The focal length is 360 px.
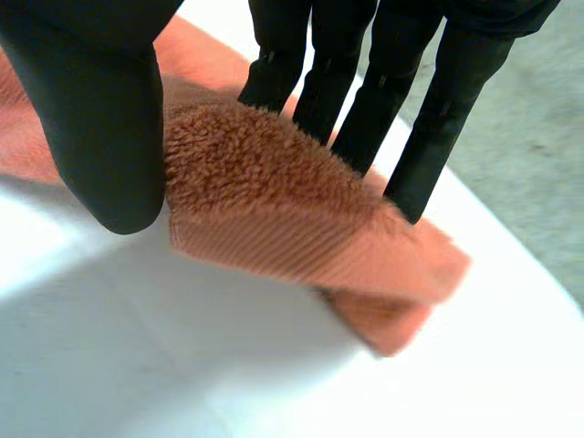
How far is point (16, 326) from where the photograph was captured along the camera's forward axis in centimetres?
12.1

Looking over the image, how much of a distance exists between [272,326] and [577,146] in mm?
528

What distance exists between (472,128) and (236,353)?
524mm

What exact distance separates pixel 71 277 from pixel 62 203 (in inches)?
1.37

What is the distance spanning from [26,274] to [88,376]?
0.044 m

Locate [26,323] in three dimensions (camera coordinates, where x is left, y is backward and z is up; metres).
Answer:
(0.090, -0.123, -0.037)

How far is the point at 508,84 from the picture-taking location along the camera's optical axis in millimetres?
502

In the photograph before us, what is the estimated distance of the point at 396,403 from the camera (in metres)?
0.200

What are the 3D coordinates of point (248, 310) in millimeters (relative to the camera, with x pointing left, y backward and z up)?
(20, -179, -47)

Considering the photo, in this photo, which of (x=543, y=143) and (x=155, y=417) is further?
(x=543, y=143)

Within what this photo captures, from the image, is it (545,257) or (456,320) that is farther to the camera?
(545,257)

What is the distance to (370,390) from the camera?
19.6 centimetres

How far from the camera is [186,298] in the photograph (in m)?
0.163

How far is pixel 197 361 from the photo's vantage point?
0.151 m

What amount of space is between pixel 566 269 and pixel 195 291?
60.6 cm

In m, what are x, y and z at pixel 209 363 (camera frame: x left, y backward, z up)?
(0.034, -0.153, -0.063)

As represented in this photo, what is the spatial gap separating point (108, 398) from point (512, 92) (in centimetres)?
58.6

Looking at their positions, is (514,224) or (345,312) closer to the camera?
(345,312)

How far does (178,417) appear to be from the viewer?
134mm

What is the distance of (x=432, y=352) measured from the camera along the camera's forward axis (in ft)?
0.798

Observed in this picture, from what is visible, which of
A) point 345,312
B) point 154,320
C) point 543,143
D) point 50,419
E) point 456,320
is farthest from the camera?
point 543,143

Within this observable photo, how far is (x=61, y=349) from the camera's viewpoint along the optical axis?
0.408 feet

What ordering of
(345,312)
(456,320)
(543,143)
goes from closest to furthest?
(345,312), (456,320), (543,143)
